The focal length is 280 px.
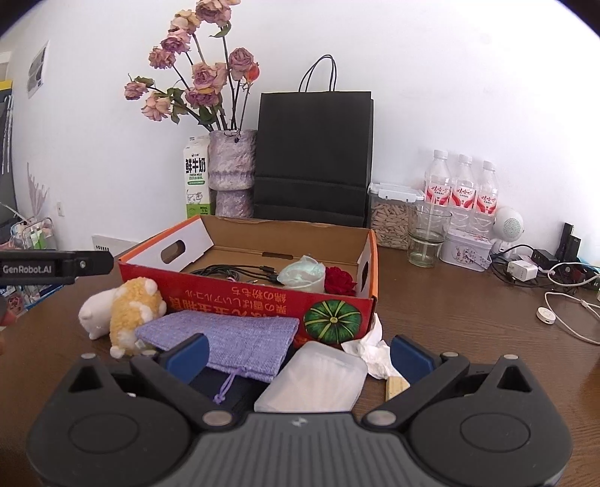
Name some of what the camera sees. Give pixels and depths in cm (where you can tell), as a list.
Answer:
- open cardboard box [262,304]: 28.4 cm
- clear plastic packet [315,378]
- crumpled tissue [371,352]: 26.2 cm
- white-and-yellow plush toy [124,314]: 23.3 cm
- lilac drawstring pouch [224,337]: 23.8 cm
- crumpled pale wrapper [302,275]: 33.8 cm

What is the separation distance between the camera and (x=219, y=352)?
0.723ft

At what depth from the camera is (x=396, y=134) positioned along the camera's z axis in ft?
1.84

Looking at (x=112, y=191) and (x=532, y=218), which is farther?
(x=112, y=191)

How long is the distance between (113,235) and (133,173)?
337 millimetres

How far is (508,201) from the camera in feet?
1.72

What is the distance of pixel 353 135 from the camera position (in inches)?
19.37

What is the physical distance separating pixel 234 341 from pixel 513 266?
1.846 ft

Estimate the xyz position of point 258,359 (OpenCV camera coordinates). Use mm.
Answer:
(-34, 72, 219)

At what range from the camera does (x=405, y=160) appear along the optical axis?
0.58 metres

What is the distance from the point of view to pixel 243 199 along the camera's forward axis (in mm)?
656

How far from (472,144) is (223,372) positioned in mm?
664

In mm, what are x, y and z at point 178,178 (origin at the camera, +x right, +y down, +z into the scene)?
(-391, -295, 797)

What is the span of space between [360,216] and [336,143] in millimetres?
158

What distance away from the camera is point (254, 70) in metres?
0.41

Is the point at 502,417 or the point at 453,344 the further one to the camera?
the point at 453,344

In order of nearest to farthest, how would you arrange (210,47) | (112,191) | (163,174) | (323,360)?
(323,360) → (210,47) → (163,174) → (112,191)

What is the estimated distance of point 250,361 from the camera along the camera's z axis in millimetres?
214
